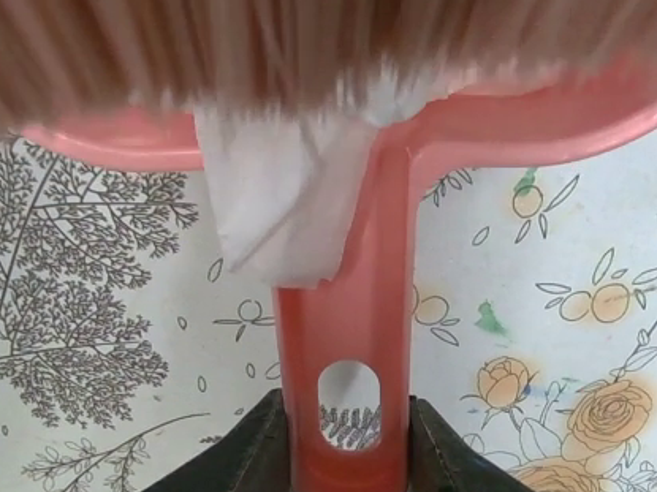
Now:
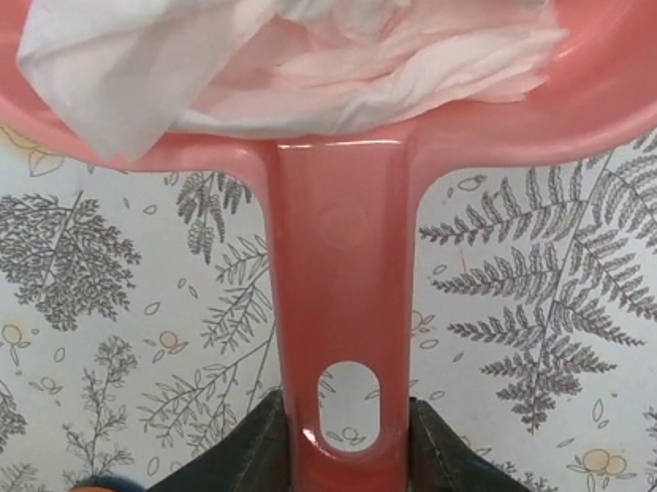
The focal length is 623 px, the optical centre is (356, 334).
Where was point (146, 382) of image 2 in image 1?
out of view
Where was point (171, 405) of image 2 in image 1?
out of view
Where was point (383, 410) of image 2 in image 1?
moved
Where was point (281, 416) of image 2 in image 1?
on the gripper
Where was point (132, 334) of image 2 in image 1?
out of view
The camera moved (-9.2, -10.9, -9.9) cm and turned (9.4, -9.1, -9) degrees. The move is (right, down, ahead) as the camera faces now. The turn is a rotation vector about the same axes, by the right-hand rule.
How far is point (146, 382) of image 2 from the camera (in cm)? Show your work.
Same point in image 1: out of view, so can't triangulate
Depth by eye ≈ 26.2 cm
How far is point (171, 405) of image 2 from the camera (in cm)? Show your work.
Same point in image 1: out of view, so can't triangulate
Depth by eye ≈ 26.4 cm
